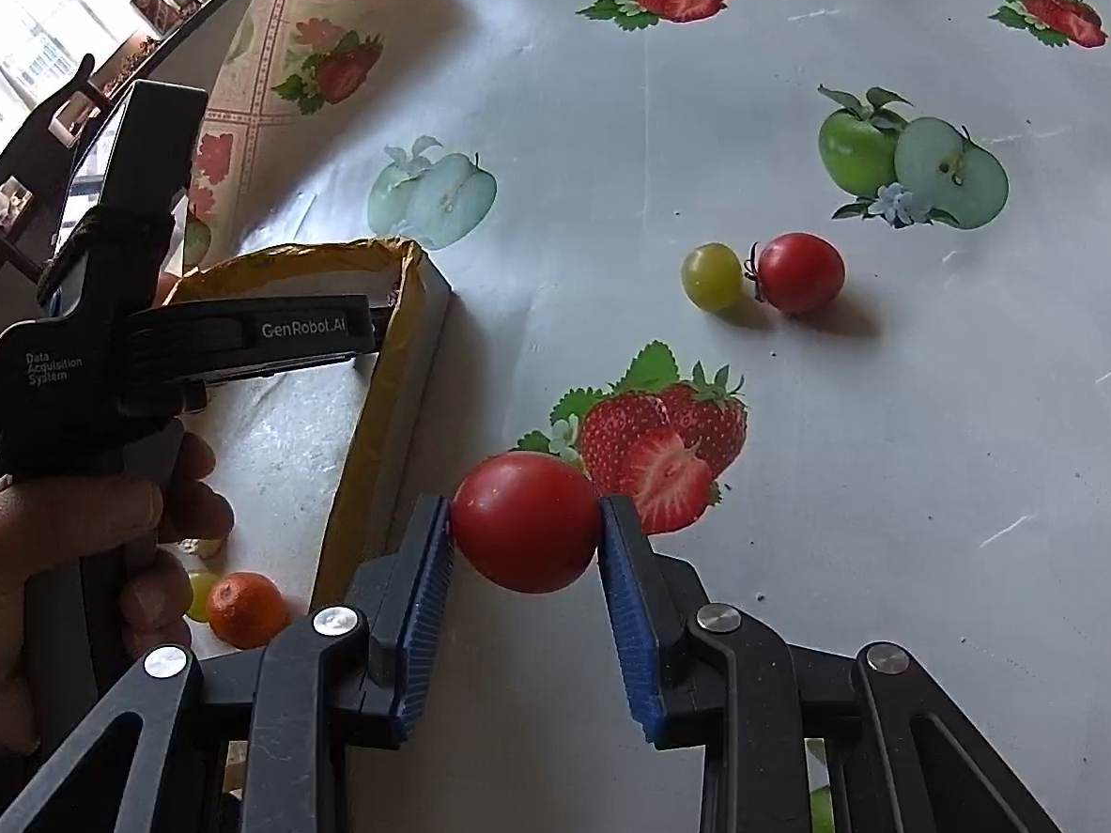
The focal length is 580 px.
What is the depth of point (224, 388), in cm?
31.6
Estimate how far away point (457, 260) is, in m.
0.286
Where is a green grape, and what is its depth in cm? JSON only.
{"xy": [712, 277], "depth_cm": 20.5}
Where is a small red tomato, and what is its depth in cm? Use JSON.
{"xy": [524, 514], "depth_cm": 10.6}
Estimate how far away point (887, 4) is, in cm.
23.3
